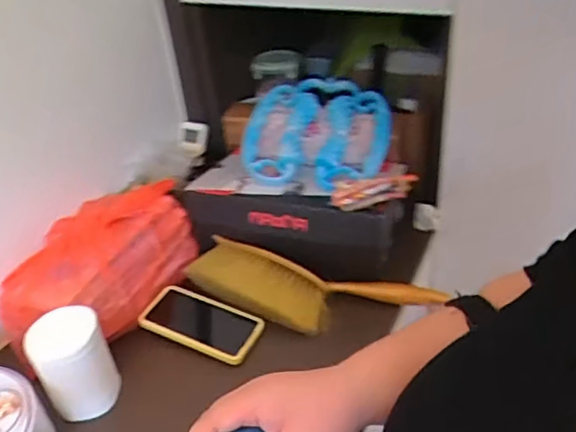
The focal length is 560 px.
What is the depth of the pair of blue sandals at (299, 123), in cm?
95.7
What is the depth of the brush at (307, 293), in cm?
83.4
